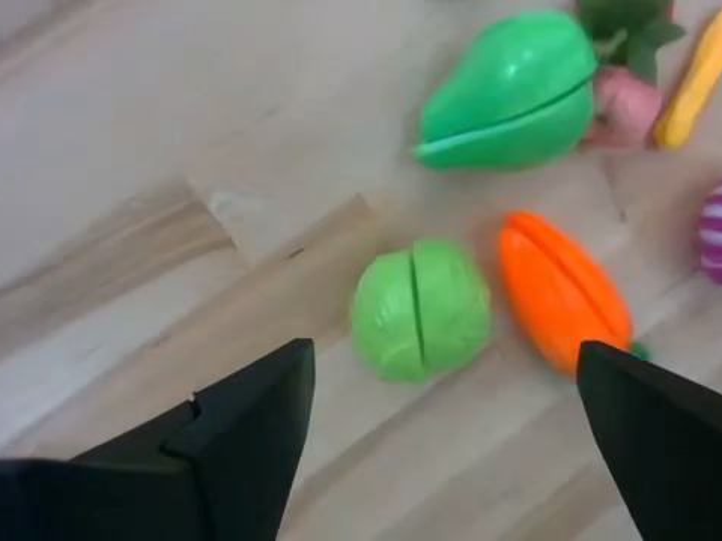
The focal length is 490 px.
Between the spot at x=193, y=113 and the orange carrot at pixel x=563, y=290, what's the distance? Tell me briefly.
~14.3 cm
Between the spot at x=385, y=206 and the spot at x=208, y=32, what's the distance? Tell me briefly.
~8.3 cm
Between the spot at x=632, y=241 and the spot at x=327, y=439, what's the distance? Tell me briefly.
~15.9 cm
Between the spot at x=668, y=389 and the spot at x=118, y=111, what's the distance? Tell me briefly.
~17.3 cm
